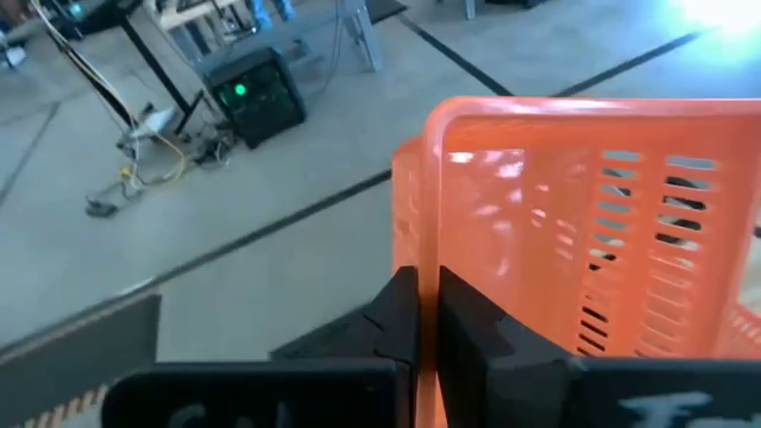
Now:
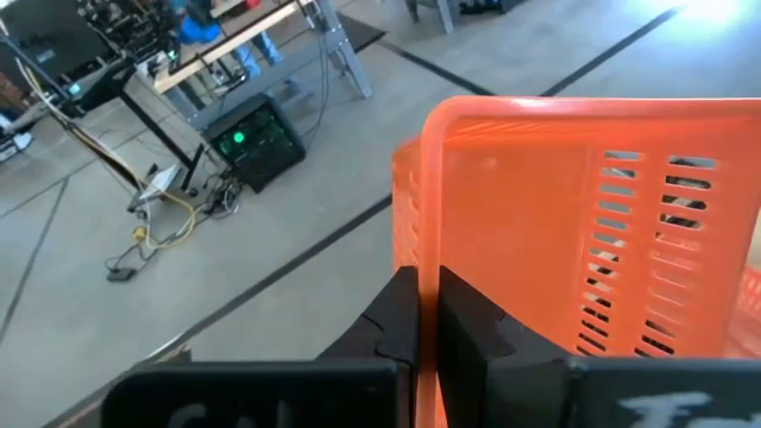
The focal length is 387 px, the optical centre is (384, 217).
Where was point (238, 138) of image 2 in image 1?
[239, 90]
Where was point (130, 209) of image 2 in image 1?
[119, 145]
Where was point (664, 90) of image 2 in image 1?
hidden
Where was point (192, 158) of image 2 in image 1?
[189, 103]
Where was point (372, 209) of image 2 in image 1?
[369, 182]
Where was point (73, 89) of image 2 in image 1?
[73, 10]
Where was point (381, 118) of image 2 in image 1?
[387, 93]
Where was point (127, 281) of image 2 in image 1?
[107, 217]
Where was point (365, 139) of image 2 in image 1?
[368, 113]
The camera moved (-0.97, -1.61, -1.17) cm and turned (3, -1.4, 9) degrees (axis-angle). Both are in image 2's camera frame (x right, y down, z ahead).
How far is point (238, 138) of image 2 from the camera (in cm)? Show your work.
Same point in image 1: (239, 90)
Lens distortion: small
Corrected for the turn = (239, 90) rotated by (-3, 1.4, -9) degrees = (236, 136)
Parallax in x = 236 - 238 = -2 px, too small to triangulate
Depth by eye ~ 255.6 cm
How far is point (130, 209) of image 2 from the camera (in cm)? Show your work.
Same point in image 1: (119, 145)
Lens distortion: small
Corrected for the turn = (119, 145) rotated by (-3, 1.4, -9) degrees = (128, 207)
Parallax in x = 128 - 130 = -2 px, too small to triangulate
Depth by eye ~ 309.9 cm
